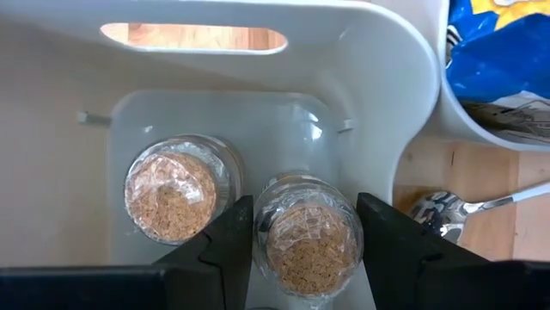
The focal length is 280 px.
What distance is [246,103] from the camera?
146 millimetres

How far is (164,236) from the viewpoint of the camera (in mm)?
89

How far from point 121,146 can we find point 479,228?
0.655ft

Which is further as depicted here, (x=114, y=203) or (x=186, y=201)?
(x=114, y=203)

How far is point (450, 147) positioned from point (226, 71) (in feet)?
0.41

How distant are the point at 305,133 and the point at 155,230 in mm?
88

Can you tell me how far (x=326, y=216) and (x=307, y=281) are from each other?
22 millimetres

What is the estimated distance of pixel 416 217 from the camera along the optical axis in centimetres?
13.4

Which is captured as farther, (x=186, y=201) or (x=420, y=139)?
(x=420, y=139)

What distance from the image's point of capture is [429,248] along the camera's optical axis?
64 millimetres

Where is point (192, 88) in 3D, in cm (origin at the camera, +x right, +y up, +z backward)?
(-4.3, 3.5, -14.0)

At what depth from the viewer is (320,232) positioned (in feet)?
0.29

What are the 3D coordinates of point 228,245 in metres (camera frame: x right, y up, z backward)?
(-0.012, -0.022, -0.069)

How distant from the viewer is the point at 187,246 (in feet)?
0.22

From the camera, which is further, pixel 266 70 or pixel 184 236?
pixel 266 70

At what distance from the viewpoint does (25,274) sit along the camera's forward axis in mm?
36

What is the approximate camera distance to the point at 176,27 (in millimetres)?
147

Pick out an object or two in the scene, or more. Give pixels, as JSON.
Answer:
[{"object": "clear spice jar", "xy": [306, 236]}]
